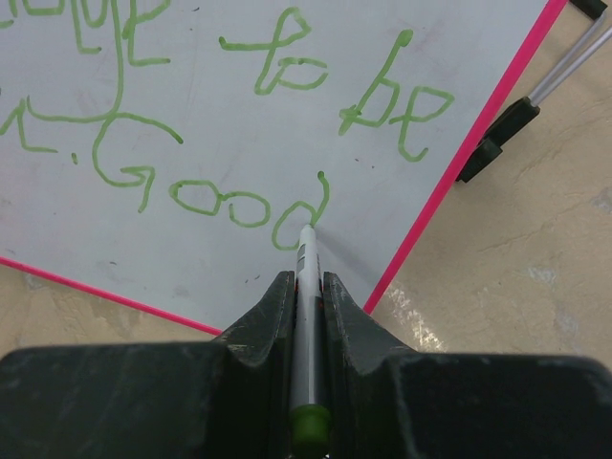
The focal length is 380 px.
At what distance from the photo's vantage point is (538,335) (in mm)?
261

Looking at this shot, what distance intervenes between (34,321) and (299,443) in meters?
0.309

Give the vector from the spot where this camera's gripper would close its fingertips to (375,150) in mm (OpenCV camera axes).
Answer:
(32, -60, 36)

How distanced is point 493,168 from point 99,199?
264 millimetres

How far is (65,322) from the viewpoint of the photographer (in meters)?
0.292

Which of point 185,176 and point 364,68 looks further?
point 185,176

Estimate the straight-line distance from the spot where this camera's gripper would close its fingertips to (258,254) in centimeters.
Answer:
8.1

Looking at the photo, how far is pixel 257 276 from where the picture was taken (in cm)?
23.0

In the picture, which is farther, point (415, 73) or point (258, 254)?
point (258, 254)

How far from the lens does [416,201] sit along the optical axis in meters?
0.198

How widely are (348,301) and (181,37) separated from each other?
138 millimetres

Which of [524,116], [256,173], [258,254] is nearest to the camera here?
[256,173]

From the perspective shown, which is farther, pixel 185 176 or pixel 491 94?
pixel 185 176

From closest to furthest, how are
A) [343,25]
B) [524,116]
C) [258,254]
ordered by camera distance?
[343,25] → [258,254] → [524,116]

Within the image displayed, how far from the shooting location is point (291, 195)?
7.95 inches

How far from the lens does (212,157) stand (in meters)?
0.194

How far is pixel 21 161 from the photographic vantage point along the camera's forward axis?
8.06 inches

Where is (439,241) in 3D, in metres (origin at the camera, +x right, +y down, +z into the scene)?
(0.092, 0.004, 0.274)

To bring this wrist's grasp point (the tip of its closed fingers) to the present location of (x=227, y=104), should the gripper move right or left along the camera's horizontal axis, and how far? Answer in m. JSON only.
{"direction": "left", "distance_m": 0.040}

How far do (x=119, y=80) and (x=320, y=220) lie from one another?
12.1 cm

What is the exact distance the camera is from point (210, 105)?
18.0cm

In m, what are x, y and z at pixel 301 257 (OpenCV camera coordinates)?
(-0.005, 0.010, 0.167)

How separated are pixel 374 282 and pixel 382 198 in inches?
2.21

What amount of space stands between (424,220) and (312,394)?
0.141m

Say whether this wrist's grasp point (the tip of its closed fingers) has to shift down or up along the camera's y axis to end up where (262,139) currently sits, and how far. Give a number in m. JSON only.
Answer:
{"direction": "up", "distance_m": 0.066}

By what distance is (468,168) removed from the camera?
26.2cm

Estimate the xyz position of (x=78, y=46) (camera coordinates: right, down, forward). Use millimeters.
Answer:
(-107, -87, 170)
